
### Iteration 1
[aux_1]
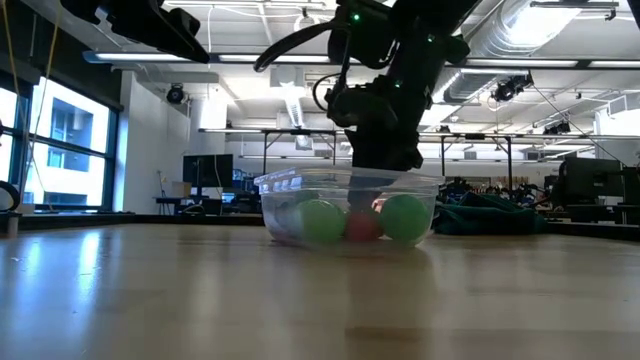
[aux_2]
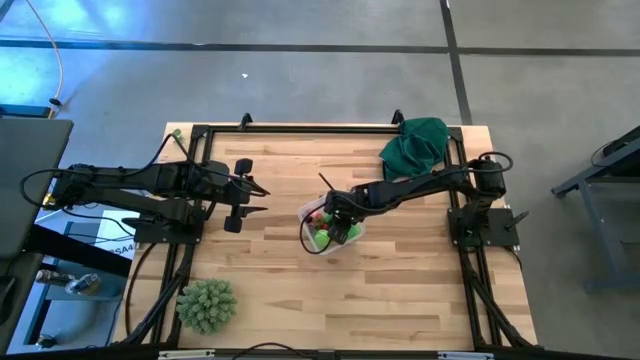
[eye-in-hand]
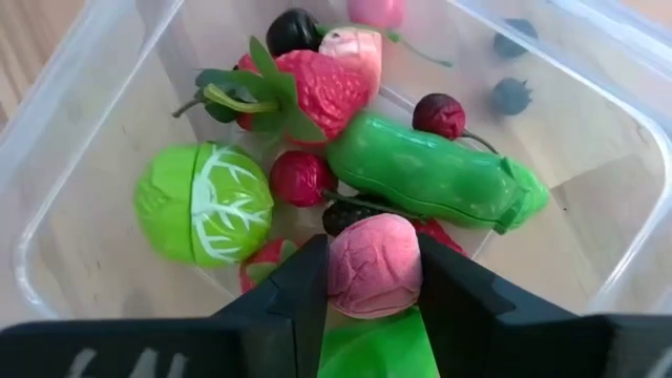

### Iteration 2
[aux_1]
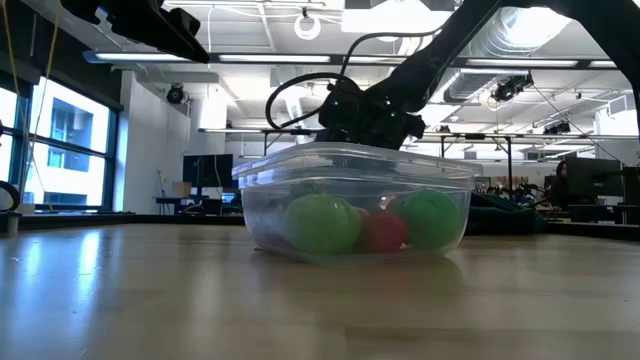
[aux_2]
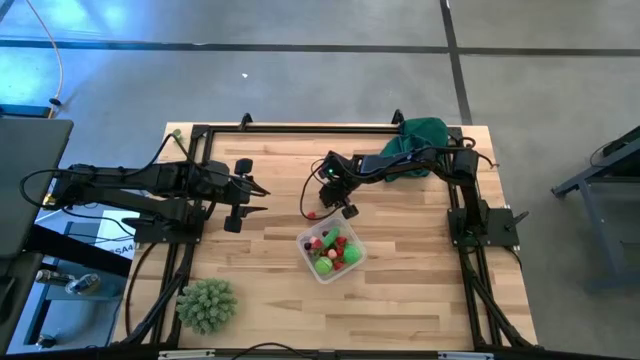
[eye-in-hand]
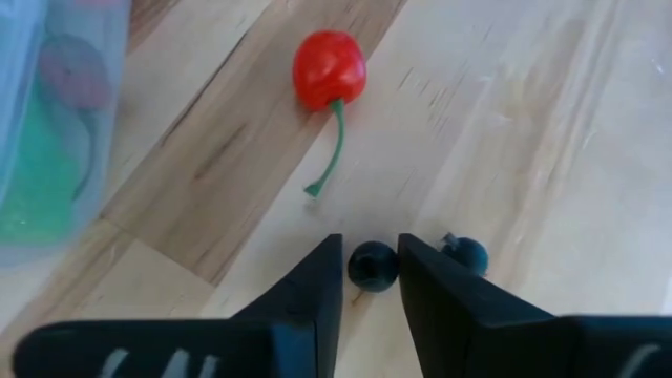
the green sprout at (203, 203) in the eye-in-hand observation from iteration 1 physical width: 48 mm
